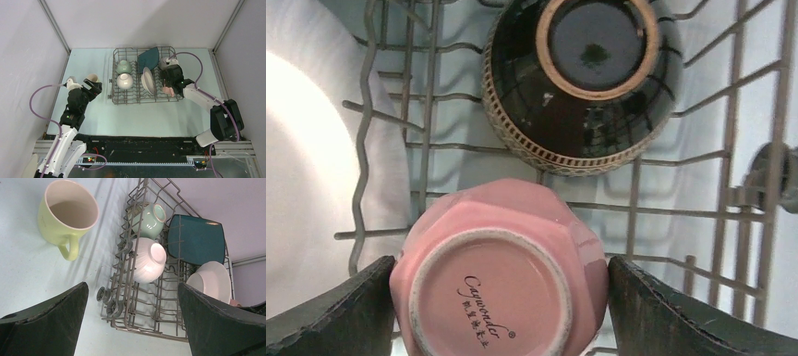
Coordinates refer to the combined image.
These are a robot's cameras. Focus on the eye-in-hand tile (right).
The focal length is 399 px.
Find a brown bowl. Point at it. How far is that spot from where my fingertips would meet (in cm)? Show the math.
Where the fingertips would meet: pixel (502, 266), depth ≈ 14.9 cm
Brown bowl: pixel (581, 107), depth ≈ 18.0 cm
Forward = object depth − fingertip depth = 18.0 − 14.9 = 3.1 cm
Right of the fingertips ≈ 3.5 cm
Down from the fingertips ≈ -6.8 cm
Distance = √(forward² + right² + down²) = √(3.1² + 3.5² + (-6.8)²) = 8.3 cm
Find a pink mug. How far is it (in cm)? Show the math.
Location: (494, 302)
Edge pixels: (401, 252), (596, 334)
Size in the image = √((596 − 401)² + (334 − 252)²) = 212 px
Actual size ≈ 6.3 cm
Depth = focal length × actual size ÷ size in the image = 399 × 6.3 ÷ 212 = 11.9 cm
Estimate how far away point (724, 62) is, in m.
0.239
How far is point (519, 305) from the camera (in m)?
0.113
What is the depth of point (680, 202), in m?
0.243
